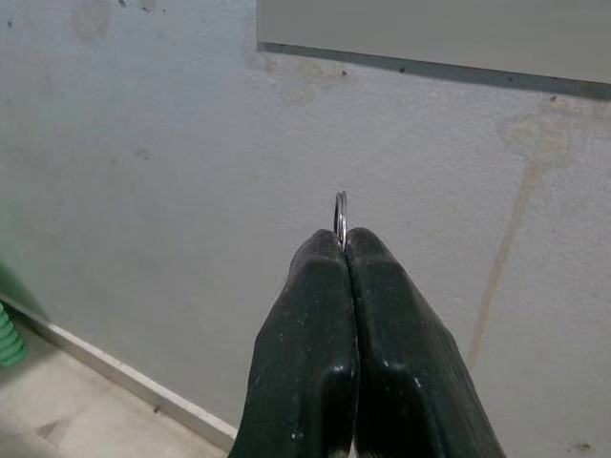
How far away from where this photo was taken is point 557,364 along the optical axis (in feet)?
1.240

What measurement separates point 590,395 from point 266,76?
1.476 ft

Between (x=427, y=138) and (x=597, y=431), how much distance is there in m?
0.350

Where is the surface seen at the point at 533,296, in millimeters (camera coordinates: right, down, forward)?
(212, 66, 357)

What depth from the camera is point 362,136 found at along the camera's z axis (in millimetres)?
364

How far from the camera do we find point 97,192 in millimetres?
611

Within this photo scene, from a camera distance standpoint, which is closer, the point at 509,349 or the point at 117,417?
the point at 509,349

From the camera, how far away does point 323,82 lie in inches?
14.08

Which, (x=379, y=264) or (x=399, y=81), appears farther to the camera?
(x=399, y=81)

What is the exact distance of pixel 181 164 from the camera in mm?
493

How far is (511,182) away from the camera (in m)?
0.322

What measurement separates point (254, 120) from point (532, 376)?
1.302 feet

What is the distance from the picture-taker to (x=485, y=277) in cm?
37.0

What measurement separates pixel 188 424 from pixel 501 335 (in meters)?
0.718

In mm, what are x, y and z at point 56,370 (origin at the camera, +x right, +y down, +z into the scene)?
(-609, 355, 929)

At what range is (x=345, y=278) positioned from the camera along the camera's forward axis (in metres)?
0.073

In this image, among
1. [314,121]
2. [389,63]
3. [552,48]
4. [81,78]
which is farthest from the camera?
[81,78]
